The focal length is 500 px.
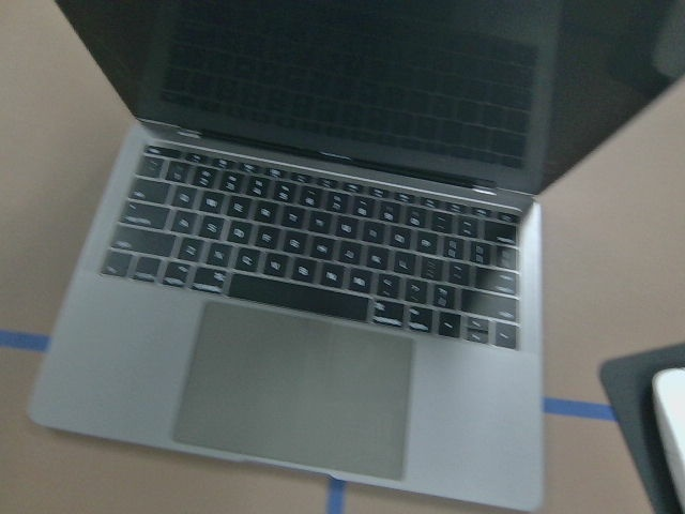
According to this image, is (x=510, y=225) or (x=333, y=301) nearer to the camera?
(x=333, y=301)

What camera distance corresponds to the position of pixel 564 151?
0.311 m

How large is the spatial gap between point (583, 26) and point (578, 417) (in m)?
0.237

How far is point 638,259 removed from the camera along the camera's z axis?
0.376 m

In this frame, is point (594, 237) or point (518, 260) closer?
point (518, 260)

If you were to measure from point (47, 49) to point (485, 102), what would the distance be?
0.345 m

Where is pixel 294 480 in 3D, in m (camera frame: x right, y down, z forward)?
(-0.028, 0.129, 0.290)

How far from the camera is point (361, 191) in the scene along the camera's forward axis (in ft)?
1.178

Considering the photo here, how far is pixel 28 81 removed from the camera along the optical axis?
0.381 m

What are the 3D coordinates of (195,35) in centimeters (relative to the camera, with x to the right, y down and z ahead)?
(-8.1, -12.2, 27.2)

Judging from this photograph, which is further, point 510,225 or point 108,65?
point 510,225

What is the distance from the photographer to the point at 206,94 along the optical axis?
0.317m

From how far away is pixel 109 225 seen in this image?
341 mm

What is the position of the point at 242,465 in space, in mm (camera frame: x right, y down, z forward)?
(-59, 121, 291)

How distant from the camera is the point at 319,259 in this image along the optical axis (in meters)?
0.339

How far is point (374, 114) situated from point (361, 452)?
0.207 metres

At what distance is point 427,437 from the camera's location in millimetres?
305

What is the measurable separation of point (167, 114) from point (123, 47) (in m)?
0.061

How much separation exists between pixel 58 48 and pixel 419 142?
301mm

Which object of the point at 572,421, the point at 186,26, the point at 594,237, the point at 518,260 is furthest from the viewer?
the point at 594,237

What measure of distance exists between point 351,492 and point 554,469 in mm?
129

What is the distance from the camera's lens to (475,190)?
37.1 centimetres

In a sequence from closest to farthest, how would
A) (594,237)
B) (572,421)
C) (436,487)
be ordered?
(436,487), (572,421), (594,237)
